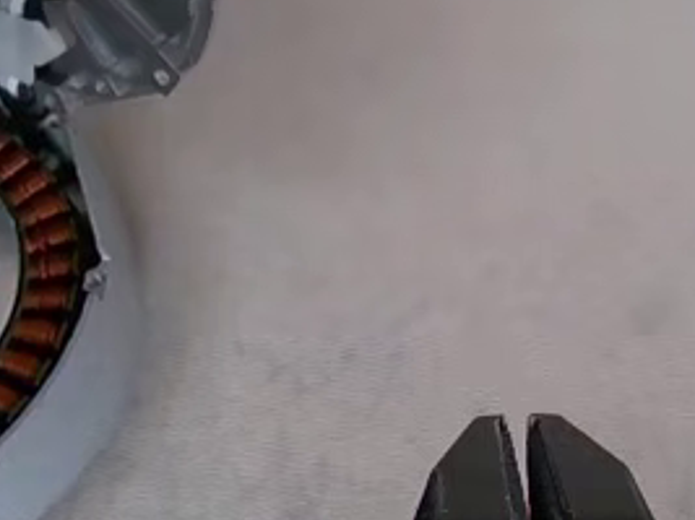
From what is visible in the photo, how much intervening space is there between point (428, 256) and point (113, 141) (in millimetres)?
67

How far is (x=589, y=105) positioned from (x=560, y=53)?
1.4 centimetres

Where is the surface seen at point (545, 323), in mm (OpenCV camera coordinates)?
(34, 11, 175)

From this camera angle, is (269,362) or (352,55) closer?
(269,362)

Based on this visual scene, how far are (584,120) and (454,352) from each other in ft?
0.177

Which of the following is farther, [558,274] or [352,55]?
[352,55]

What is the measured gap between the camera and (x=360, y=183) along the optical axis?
194mm

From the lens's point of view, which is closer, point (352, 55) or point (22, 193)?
point (22, 193)

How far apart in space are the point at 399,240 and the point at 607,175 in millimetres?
40

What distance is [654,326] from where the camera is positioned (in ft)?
0.565

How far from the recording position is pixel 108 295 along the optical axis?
0.160 meters

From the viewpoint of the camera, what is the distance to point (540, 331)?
17.4 cm

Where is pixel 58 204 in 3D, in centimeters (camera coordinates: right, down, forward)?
(-4.8, -0.9, 17.4)

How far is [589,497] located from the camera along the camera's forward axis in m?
0.080

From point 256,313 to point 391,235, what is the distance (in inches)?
1.11

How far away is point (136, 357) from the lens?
17.2 centimetres

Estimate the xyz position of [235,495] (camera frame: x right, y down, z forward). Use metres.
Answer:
(-0.018, 0.038, 0.167)

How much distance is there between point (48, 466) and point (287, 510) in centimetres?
3.8

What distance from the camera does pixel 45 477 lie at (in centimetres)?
15.6

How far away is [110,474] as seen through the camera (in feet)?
0.561

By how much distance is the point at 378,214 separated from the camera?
0.190 metres
